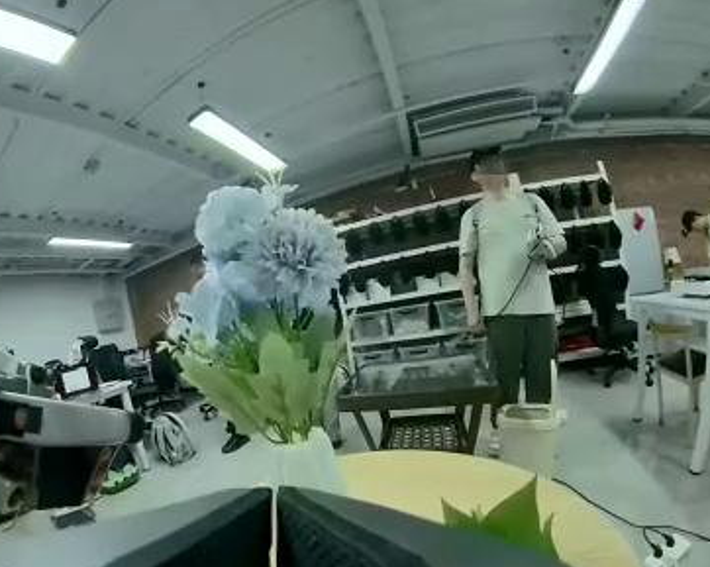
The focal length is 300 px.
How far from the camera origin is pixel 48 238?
249.1cm

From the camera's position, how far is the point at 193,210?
4049 mm

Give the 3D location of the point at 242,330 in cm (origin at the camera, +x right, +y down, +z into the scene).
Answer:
(-6.7, 2.7, 16.6)

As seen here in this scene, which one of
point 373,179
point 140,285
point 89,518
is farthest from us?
point 140,285

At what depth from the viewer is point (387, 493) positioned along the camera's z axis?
15.61 inches

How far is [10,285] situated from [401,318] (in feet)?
18.601

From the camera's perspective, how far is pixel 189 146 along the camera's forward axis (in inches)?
103.24

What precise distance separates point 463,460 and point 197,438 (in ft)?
9.064

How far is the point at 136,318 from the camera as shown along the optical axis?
179.68 inches

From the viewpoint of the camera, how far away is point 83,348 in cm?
241.0

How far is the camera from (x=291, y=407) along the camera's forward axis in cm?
17.2

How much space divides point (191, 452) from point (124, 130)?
280.2 centimetres

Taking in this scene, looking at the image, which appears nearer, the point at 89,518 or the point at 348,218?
the point at 89,518

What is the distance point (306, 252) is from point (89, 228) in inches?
183.99

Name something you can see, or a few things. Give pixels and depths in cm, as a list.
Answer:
- green leaf (512, 520): 20.1 cm

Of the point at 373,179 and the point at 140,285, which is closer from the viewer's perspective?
the point at 373,179

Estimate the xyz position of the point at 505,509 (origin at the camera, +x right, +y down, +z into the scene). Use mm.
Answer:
(144, 186, 210)

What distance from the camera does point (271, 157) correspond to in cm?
278.5
